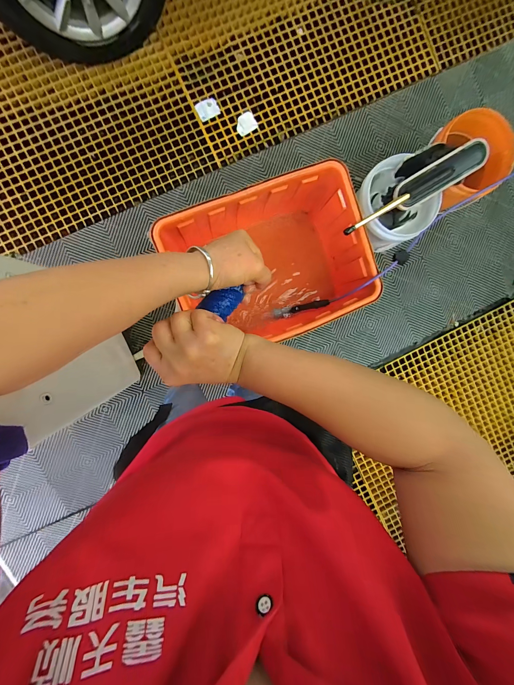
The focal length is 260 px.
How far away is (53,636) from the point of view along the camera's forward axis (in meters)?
0.125

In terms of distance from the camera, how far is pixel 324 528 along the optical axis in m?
0.194

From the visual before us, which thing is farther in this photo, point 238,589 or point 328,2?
point 328,2

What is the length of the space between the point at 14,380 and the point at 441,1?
230.5cm

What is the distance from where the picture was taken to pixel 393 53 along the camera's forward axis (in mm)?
1293

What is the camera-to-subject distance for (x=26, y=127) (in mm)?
1205

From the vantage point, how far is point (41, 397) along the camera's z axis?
0.621m

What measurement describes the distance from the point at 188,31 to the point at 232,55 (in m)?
0.230

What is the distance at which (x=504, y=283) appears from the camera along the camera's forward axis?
147.5 cm

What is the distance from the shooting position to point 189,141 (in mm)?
1252

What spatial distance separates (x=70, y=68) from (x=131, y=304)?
5.641 ft

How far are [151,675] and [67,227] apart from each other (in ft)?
5.145

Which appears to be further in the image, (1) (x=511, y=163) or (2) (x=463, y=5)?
(2) (x=463, y=5)

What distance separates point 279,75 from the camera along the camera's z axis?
1.266 m

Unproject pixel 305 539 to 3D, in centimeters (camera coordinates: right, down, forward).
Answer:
(3.5, 14.2, 19.1)

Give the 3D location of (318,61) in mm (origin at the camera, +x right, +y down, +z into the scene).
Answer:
(297, -1351, 1274)

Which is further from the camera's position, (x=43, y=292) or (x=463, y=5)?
(x=463, y=5)

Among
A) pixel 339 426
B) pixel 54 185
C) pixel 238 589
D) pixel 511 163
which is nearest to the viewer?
pixel 238 589

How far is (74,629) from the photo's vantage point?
0.428 ft

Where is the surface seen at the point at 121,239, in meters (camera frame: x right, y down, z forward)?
(-0.644, -0.491, 1.255)

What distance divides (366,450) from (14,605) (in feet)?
0.824

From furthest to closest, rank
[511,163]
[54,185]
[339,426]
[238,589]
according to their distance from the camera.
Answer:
1. [54,185]
2. [511,163]
3. [339,426]
4. [238,589]

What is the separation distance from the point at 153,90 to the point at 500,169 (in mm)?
1543
